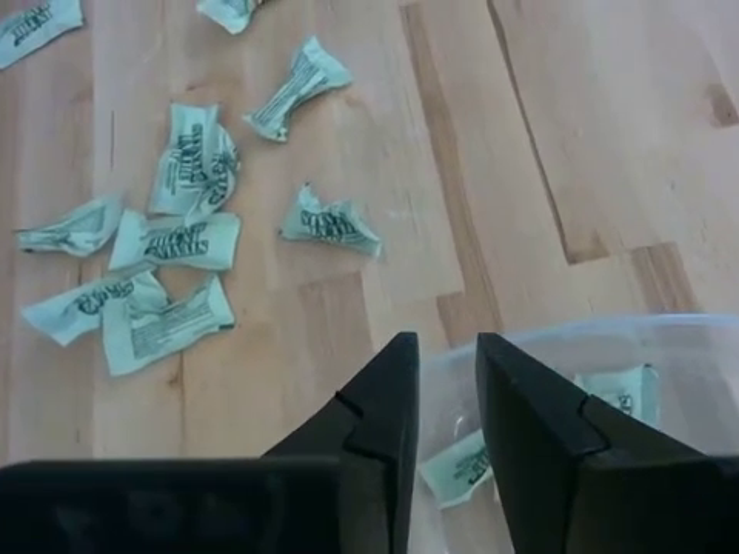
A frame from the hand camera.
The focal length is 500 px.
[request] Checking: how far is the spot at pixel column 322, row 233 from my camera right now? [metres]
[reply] 0.225 metres or so.
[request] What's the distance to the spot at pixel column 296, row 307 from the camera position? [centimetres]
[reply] Maybe 22.6 centimetres.
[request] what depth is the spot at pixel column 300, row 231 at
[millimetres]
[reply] About 230 millimetres from the camera.
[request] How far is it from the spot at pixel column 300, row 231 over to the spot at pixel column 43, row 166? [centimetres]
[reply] The distance is about 15.9 centimetres.
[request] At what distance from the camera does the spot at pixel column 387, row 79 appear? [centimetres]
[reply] About 24.7 centimetres from the camera.
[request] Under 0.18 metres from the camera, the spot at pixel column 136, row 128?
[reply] No.
